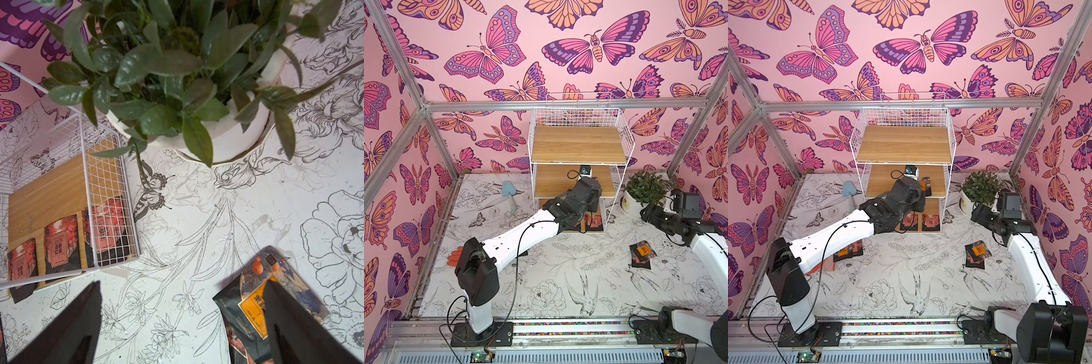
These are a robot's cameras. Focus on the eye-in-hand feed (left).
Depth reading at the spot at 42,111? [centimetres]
about 45.4cm
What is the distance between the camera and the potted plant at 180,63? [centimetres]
about 9.4cm
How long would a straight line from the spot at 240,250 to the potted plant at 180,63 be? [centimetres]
about 21.4cm
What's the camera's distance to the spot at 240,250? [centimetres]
about 25.0cm
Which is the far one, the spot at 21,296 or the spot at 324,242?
the spot at 21,296
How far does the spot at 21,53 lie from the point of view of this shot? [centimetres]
about 40.1cm
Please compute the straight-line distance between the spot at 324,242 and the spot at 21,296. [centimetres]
about 48.3cm
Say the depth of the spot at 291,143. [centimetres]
about 10.6cm
